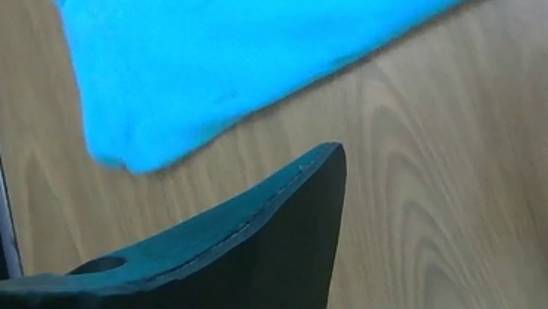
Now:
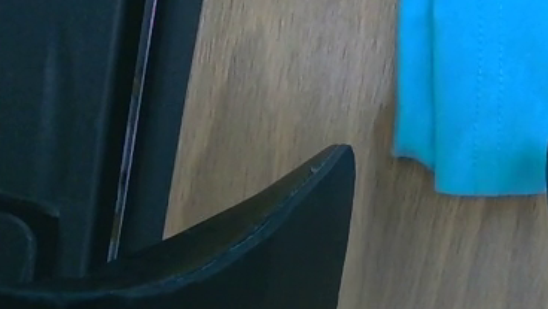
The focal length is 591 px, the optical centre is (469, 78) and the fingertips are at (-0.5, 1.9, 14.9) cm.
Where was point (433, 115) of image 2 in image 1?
[107, 128]
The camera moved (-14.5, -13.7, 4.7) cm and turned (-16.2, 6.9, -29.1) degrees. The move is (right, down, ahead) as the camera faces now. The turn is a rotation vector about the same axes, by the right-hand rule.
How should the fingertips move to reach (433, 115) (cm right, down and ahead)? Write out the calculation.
In image 1: (107, 128)
Lens distortion: small
Corrected for the turn = (107, 128) rotated by (16.2, -6.9, 29.1) degrees = (46, -271)
Disparity in x = 46 - 433 = -387 px
Pixels from centre = 46 - 469 = -423 px
Depth = (focal length × move right - pixels from centre × move ahead) / disparity = (591 × (-14.5) - (-423) × 4.7) / (-387) = (-8569.5 - (-1988.1)) / (-387) = -6581.4 / (-387) = 17.0 cm
Right of the camera = (x - centre x) × depth / focal length = (433 - 469) × 17.0 / 591 = -1.0 cm
Down from the camera = (y - centre y) × depth / focal length = (115 - 78) × 17.0 / 591 = 1.1 cm
Offset = (right, down, depth) - fingertips = (-1.0, 1.1, 17.0) - (-0.5, 1.9, 14.9) = (-0.5, -0.8, 2.1) cm
Between the fingers? no
